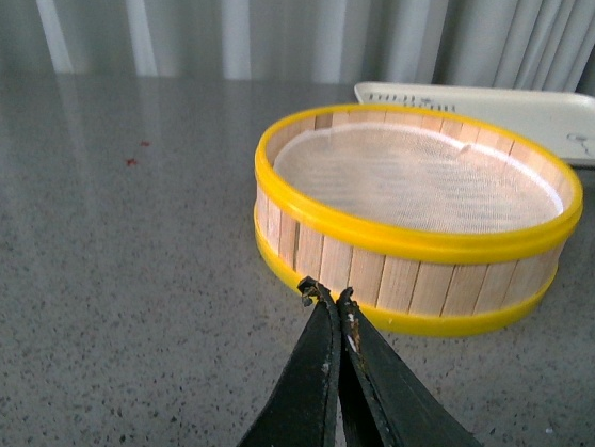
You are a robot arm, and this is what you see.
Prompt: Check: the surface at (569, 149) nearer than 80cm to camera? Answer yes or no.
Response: yes

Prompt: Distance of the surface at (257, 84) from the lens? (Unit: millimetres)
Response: That's 716mm.

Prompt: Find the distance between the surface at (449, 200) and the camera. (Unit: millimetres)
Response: Somewhere near 319mm.

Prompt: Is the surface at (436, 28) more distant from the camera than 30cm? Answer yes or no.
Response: yes

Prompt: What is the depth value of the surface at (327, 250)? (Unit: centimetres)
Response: Roughly 23cm from the viewpoint.

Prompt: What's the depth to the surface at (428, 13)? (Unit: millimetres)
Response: It's roughly 644mm from the lens.

